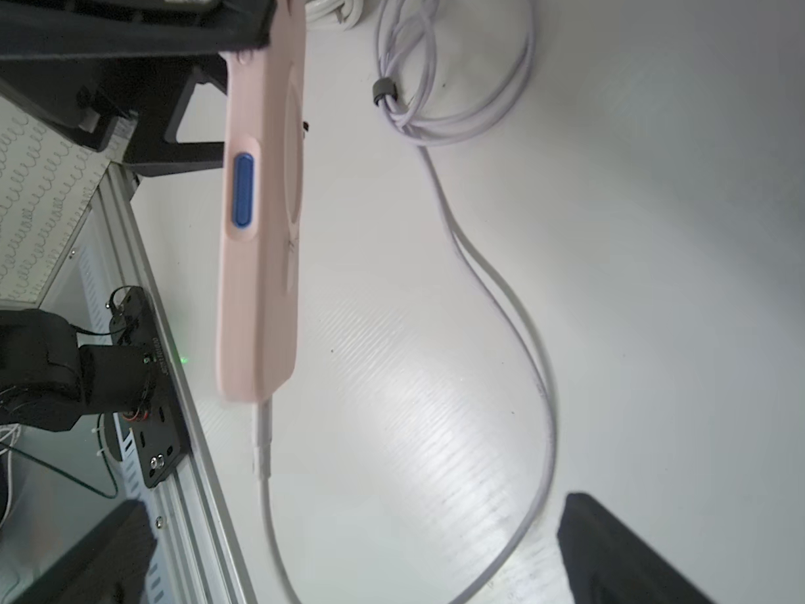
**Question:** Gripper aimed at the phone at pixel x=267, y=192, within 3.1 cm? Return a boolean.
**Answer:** false

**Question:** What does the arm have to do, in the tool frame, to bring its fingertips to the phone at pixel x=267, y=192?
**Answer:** left by 2.5 cm / up by 5.2 cm / forward by 5.8 cm

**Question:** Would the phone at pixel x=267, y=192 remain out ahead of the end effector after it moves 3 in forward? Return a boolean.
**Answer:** false

